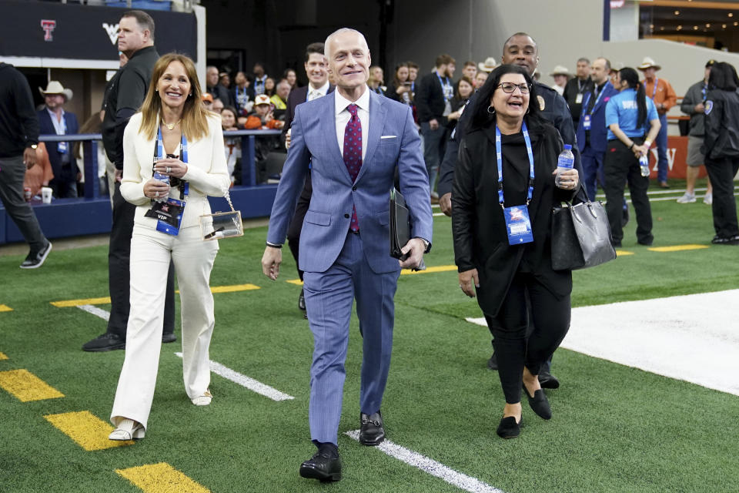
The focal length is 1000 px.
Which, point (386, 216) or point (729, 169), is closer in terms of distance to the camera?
point (386, 216)

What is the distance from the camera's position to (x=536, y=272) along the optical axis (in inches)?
190

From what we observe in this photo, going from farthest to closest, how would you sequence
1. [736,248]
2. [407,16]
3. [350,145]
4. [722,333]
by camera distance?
[407,16] → [736,248] → [722,333] → [350,145]

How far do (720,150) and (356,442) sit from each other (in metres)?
7.92

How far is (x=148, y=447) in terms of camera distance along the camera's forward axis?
4773mm

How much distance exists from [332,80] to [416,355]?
8.20 feet

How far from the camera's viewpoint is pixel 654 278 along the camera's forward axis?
31.2 ft

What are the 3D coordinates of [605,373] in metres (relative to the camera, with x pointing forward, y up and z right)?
(6.11, -0.78, 1.44)

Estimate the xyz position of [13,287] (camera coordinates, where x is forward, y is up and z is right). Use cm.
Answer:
(897, -37, -319)

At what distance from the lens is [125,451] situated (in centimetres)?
471

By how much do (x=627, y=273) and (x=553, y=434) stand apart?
5158 millimetres

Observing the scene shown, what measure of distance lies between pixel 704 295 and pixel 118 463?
573 cm

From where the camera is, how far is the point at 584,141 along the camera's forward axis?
13406 millimetres

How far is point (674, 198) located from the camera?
16594mm

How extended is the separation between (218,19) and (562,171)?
26945mm

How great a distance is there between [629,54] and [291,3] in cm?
1157

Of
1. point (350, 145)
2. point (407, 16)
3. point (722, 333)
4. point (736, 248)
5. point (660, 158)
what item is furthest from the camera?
point (407, 16)

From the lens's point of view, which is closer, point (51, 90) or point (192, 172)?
point (192, 172)

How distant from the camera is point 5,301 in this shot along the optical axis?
8367 mm

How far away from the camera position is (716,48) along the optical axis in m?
24.6

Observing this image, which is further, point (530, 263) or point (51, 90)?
point (51, 90)

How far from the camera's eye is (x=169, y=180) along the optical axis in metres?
5.15

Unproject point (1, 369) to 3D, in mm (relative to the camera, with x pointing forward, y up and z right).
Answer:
(6223, -763, -2283)
